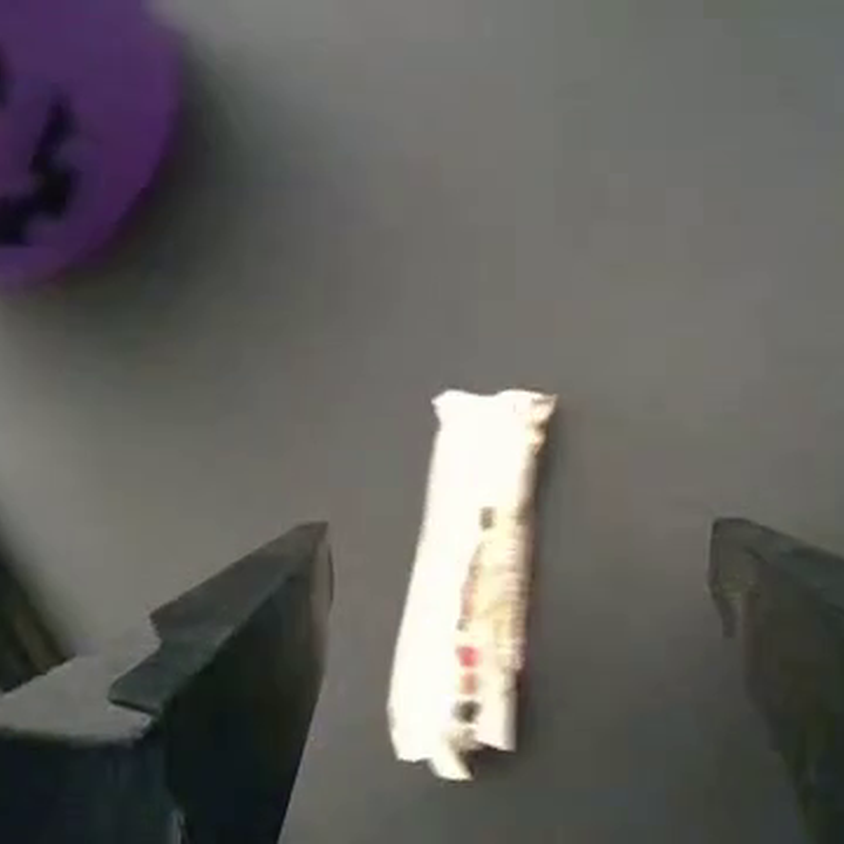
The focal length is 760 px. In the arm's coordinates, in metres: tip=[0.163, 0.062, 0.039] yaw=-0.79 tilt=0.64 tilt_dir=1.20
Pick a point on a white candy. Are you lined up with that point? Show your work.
White candy: pixel (477, 580)
Where the gripper would land if it went straight down: (572, 575)
Offset right in the image ≈ -0.016 m
Offset up in the image ≈ -0.001 m
Image right, in the arm's axes = (cos(yaw), sin(yaw)) = (cos(-0.79), sin(-0.79)) = (0.704, -0.710)
Image up, in the arm's axes = (-sin(yaw), cos(yaw)) = (0.710, 0.704)
Move = offset right × image right + offset up × image up = -0.016 × (0.704, -0.710) + (-0.001) × (0.710, 0.704) = (-0.012, 0.011) m
New position = tip + move = (0.163, 0.062) + (-0.012, 0.011) = (0.151, 0.073) m
Length of the move = √((-0.012)² + 0.011²) = 0.016 m
Lined up (within 0.02 m)? 0.016 < 0.02, so yes
